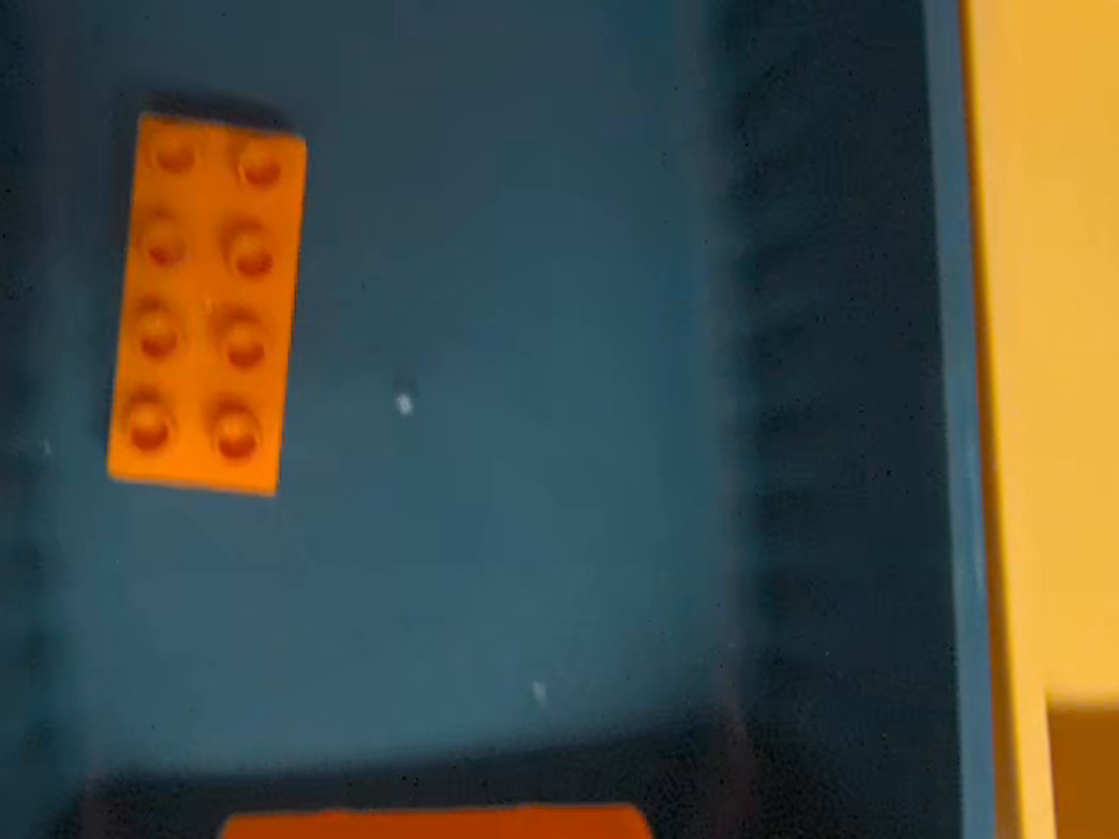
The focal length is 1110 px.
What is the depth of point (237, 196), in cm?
20.9
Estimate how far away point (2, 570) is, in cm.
18.9
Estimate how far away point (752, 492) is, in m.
0.23
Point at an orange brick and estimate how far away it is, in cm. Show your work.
Location: (199, 315)
Opposite edges: (122, 296), (294, 313)
Size in the image = √((294 - 122)² + (313 - 296)²) = 173 px
Physical size ≈ 3.2 cm
Distance from the camera = focal length · physical size / size in the image = 1110 · 3.2 / 173 = 20.5 cm
